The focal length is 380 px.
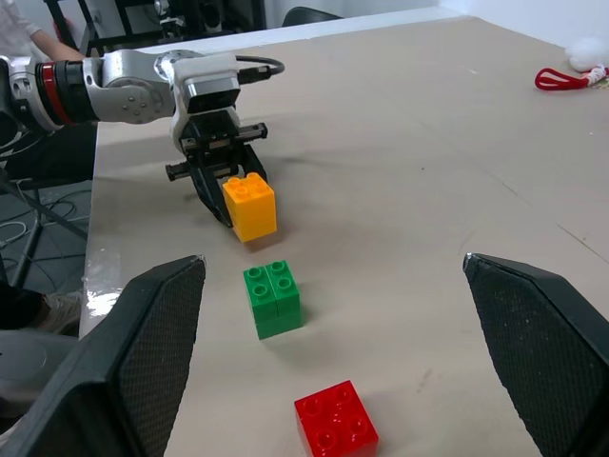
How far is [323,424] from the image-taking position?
174mm

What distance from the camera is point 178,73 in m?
0.28

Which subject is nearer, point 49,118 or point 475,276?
point 475,276

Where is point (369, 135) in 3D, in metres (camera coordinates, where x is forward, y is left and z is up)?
(0.450, -0.084, 0.110)

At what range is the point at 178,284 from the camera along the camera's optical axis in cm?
7.8

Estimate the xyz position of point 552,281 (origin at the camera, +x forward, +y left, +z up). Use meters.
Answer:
(0.075, -0.051, -0.011)

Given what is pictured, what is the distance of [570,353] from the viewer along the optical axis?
6.3cm

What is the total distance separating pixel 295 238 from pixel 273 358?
0.11 metres

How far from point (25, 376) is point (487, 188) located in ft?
1.59

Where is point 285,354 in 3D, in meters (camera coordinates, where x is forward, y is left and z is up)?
(0.239, 0.009, -0.081)

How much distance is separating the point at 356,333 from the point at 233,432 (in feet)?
0.31

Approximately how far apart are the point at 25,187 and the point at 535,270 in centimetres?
122.2

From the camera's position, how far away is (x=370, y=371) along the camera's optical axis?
0.23 metres

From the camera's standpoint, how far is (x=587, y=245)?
0.29 meters

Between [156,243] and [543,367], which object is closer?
[543,367]

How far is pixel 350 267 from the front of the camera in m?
0.29

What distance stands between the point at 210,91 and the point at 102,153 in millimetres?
235

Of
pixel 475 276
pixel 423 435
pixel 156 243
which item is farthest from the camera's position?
pixel 156 243

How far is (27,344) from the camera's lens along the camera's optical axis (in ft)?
1.25

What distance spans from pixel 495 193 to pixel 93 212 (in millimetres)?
383

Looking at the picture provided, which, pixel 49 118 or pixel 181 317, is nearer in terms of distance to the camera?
pixel 181 317

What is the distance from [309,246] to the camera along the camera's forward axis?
0.31 metres

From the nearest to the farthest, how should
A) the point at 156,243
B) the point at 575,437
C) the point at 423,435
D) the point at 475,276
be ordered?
the point at 575,437 < the point at 475,276 < the point at 423,435 < the point at 156,243
